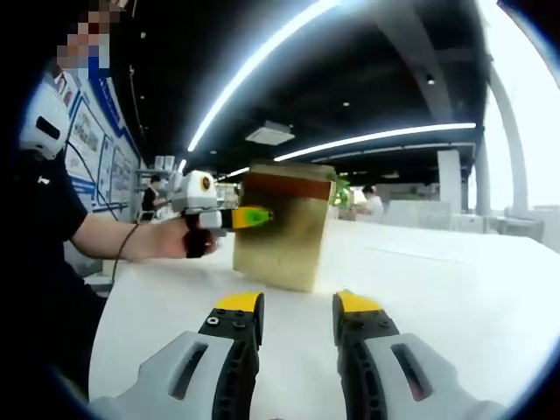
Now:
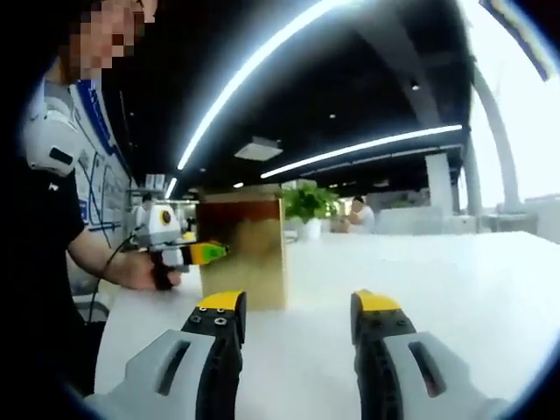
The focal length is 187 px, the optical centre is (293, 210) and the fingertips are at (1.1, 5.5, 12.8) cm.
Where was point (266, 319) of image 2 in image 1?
[293, 302]
